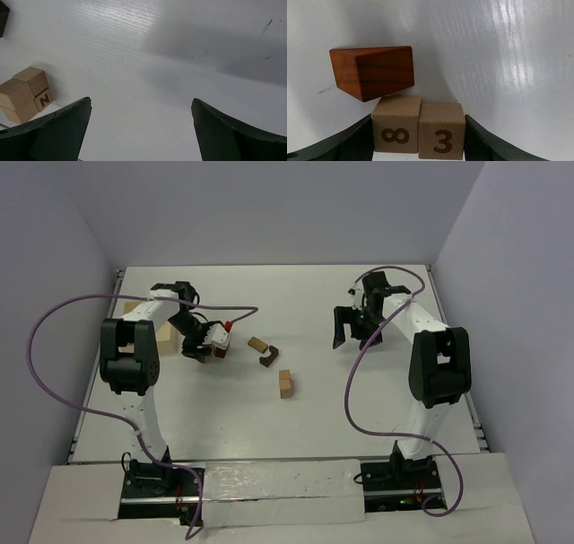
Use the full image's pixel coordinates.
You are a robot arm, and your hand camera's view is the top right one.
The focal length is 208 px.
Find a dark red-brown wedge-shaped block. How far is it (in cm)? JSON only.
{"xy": [373, 71], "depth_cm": 12.8}
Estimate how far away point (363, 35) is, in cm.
14.2
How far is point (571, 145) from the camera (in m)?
0.173
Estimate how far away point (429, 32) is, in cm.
14.0
